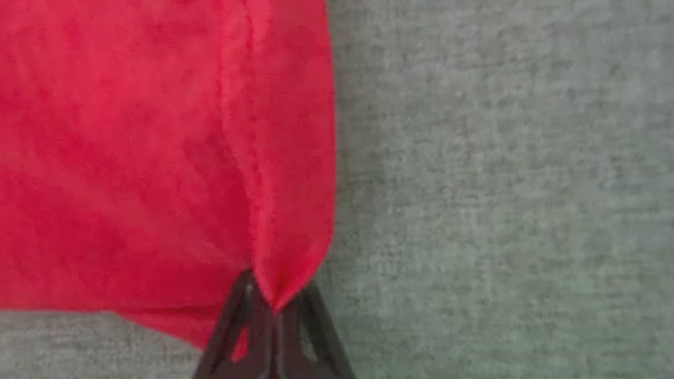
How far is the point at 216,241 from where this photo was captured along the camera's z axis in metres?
0.098

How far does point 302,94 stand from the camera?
9.5 centimetres

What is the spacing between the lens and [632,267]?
0.311 feet

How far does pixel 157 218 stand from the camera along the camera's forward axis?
98 mm

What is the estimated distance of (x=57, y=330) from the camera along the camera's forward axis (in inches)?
4.00

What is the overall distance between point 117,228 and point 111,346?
22 millimetres

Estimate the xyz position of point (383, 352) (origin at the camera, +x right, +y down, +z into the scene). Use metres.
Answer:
(0.007, 0.027, 0.097)

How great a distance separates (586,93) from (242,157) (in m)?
0.055

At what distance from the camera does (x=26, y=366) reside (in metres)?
0.102

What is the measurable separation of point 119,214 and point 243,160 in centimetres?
2.5

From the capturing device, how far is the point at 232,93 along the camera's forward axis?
9.3 centimetres

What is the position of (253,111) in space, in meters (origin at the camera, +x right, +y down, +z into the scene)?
(-0.014, -0.012, 0.093)

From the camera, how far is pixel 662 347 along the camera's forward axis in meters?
0.094

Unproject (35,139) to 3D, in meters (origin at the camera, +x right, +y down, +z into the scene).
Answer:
(-0.054, -0.009, 0.100)

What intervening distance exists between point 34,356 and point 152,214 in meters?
0.036

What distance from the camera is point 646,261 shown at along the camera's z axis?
95 millimetres

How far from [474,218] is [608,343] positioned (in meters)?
0.028

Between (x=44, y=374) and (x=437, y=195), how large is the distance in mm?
78
